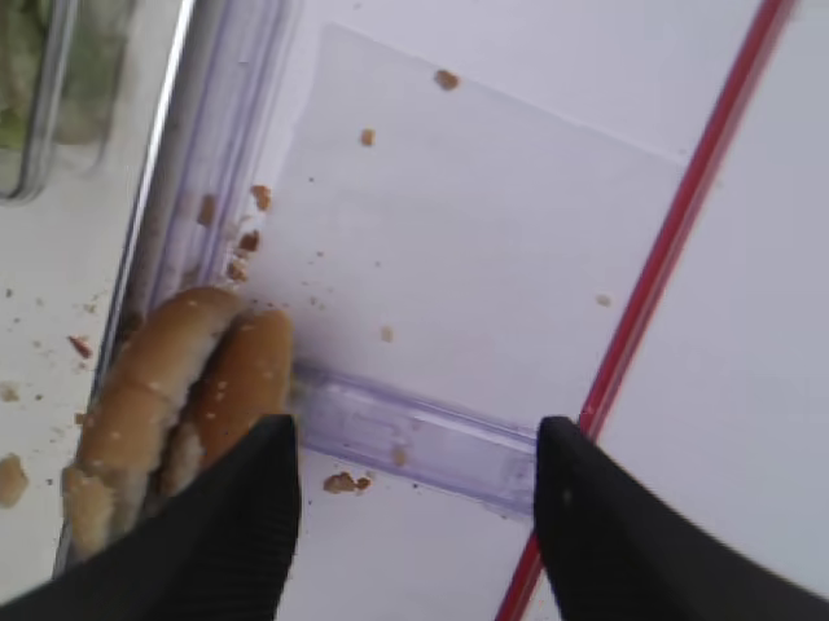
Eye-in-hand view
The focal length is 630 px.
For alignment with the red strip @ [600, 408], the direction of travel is right.
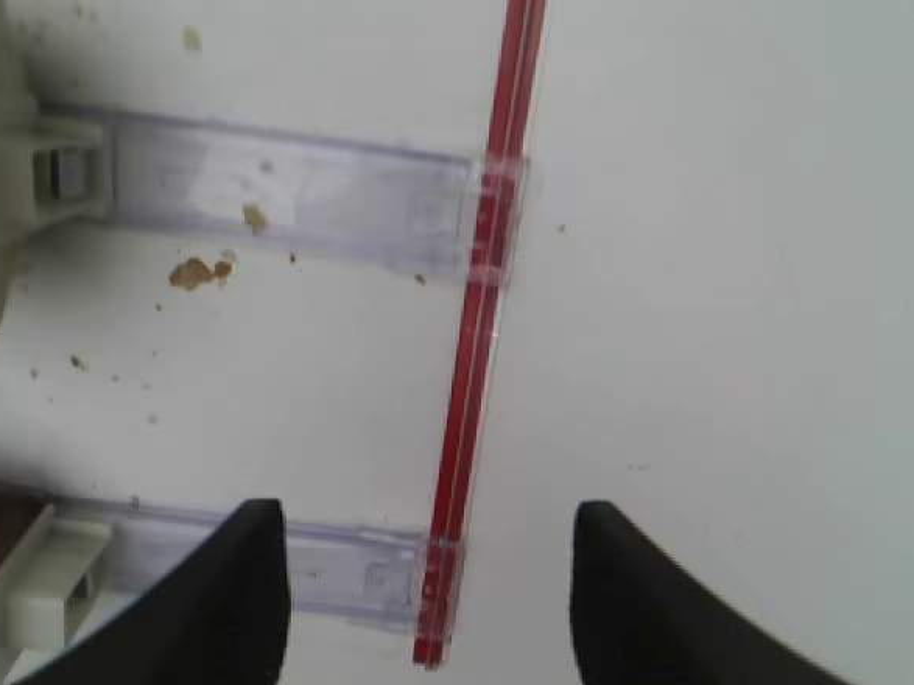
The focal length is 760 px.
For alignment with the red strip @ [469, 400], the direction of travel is right.
